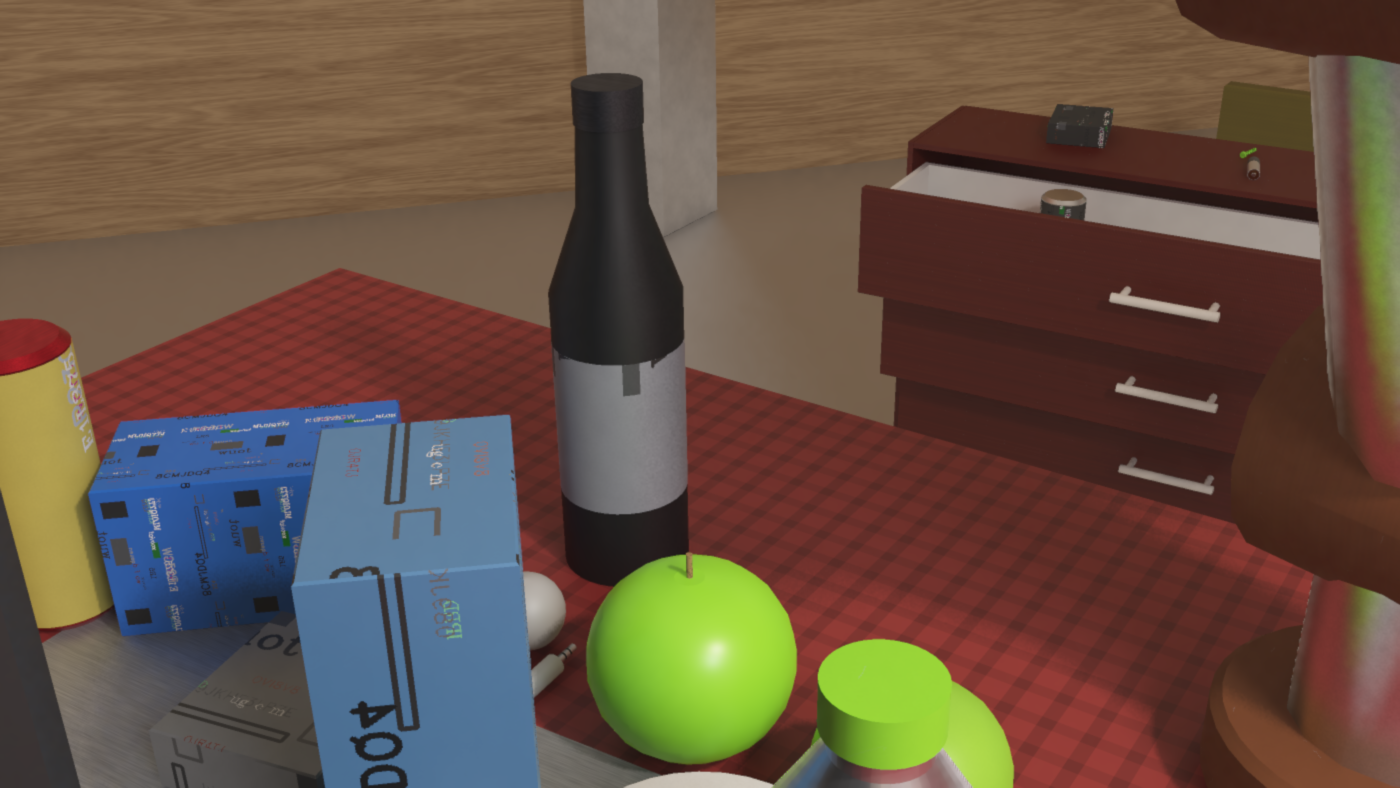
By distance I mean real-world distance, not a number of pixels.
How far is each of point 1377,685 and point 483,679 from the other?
302 millimetres

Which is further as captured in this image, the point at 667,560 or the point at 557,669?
the point at 557,669

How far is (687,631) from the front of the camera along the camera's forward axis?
0.533 m

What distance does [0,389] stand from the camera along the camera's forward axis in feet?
1.959

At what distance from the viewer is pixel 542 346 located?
92.2cm

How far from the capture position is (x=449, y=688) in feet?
1.386

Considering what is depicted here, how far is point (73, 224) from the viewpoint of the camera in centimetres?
374.9

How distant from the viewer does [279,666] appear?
584mm

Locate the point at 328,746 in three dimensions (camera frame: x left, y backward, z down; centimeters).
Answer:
(10.8, -42.5, 10.3)

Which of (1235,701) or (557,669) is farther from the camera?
(557,669)

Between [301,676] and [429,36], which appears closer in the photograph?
[301,676]

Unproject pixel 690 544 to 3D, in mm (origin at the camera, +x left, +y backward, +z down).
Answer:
(5, -714, 74)

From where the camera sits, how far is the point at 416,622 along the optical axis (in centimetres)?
41.1

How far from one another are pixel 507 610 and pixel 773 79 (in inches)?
148.71

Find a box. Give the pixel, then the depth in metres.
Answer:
(211, 512), 0.630 metres

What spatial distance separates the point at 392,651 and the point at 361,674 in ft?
0.038

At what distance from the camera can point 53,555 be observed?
635mm

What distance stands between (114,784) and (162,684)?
0.202ft
